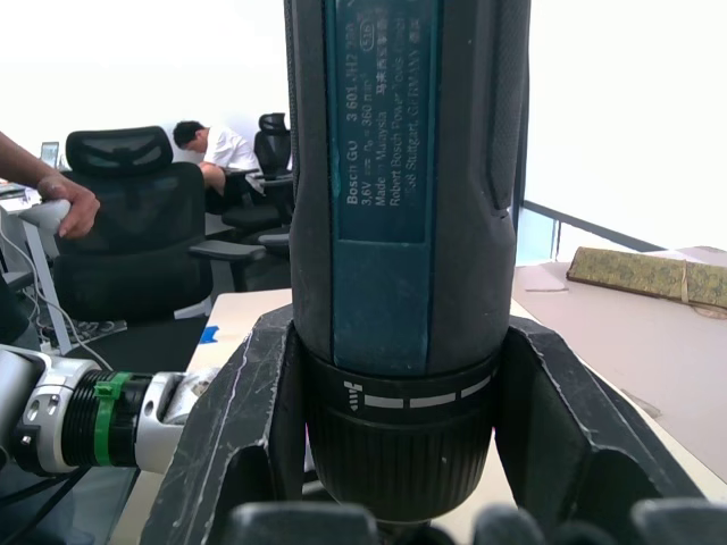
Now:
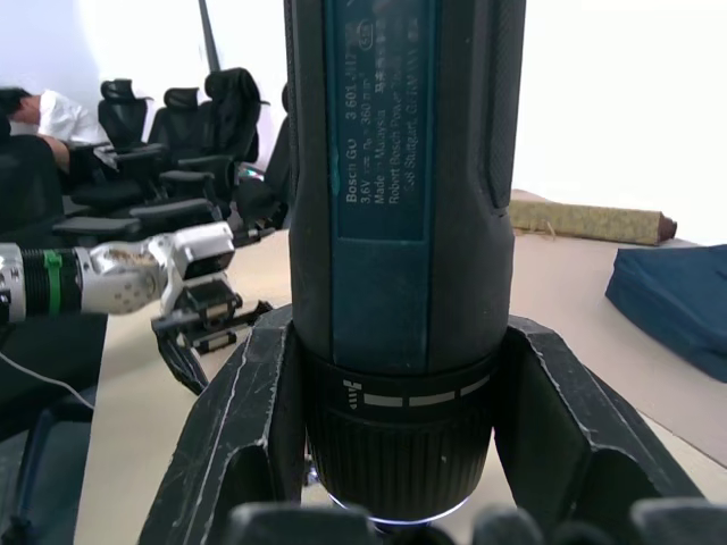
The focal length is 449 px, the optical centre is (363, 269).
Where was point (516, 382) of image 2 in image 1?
on the gripper
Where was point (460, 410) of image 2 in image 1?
on the gripper
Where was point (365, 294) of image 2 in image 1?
moved
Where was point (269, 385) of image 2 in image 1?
on the gripper
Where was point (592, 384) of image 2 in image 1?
on the gripper
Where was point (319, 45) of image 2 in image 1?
on the gripper
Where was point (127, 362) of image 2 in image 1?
hidden
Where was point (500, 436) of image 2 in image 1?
on the gripper
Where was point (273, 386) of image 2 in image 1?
on the gripper
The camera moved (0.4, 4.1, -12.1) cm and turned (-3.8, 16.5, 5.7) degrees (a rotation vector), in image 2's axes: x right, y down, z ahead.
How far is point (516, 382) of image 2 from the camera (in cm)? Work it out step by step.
Same point in image 1: it moves with the camera, so can't triangulate
Estimated depth ~ 7.4 cm
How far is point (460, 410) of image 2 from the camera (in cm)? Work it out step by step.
Same point in image 1: it moves with the camera, so can't triangulate
Estimated depth ~ 7.2 cm
